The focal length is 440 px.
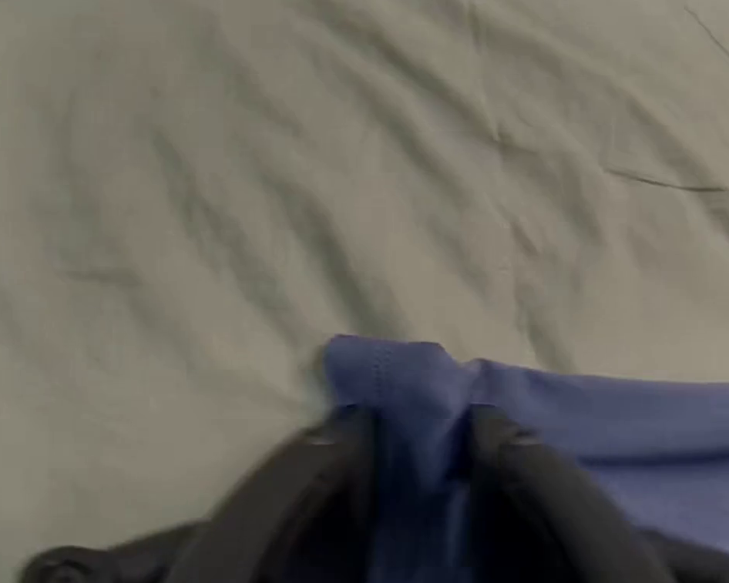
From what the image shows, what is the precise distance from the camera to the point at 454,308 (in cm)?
12.5

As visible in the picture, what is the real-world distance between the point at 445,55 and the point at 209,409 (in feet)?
0.56

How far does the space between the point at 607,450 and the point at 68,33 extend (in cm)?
32.5

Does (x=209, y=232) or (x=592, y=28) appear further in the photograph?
(x=592, y=28)

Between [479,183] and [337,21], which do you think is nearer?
[479,183]

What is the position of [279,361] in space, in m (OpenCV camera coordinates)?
(-0.023, 0.019, 0.118)

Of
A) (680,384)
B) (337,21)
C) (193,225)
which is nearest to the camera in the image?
(680,384)

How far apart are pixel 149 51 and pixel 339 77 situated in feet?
0.34

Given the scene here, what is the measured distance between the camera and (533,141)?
15.4 centimetres

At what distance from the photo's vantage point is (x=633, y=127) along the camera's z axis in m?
0.16

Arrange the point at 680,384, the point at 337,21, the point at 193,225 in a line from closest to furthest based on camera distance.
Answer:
the point at 680,384
the point at 193,225
the point at 337,21

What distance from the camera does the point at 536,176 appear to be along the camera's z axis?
146 millimetres

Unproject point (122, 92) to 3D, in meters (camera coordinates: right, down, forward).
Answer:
(-0.113, -0.084, 0.166)

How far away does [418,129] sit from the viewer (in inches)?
6.12

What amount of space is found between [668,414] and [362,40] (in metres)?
0.20

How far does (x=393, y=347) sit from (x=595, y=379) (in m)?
0.06

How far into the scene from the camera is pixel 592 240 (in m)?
0.14

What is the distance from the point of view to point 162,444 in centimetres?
10.8

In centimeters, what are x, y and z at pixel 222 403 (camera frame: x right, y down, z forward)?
(-3.8, 3.1, 11.3)

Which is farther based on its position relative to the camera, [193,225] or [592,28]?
[592,28]

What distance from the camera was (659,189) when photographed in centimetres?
14.5

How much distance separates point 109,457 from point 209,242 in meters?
0.07

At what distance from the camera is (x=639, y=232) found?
0.14m
